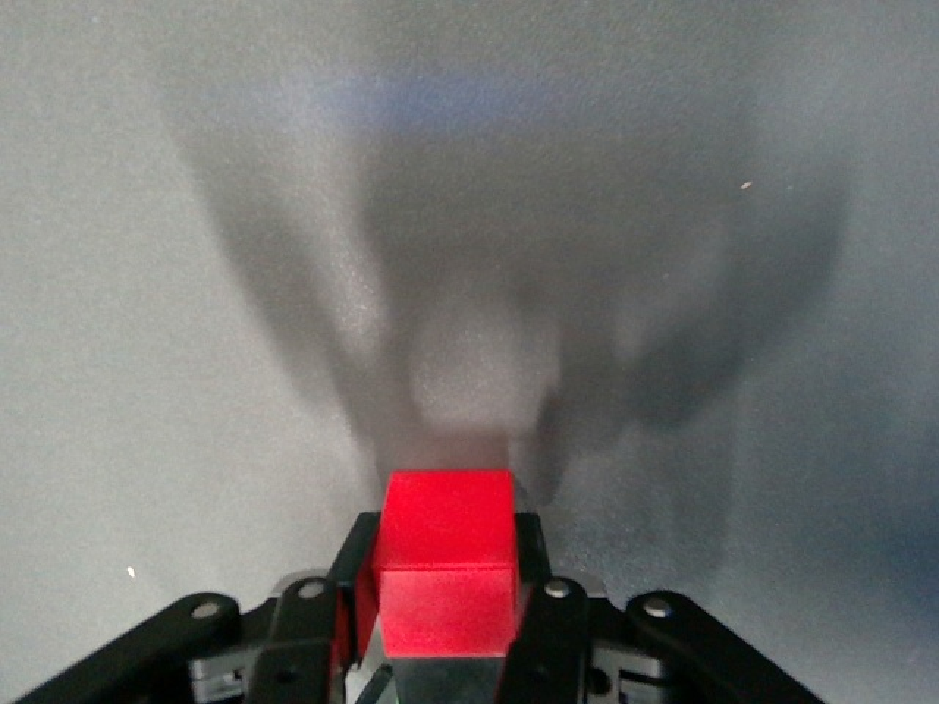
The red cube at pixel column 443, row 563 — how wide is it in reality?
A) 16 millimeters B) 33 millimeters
B)
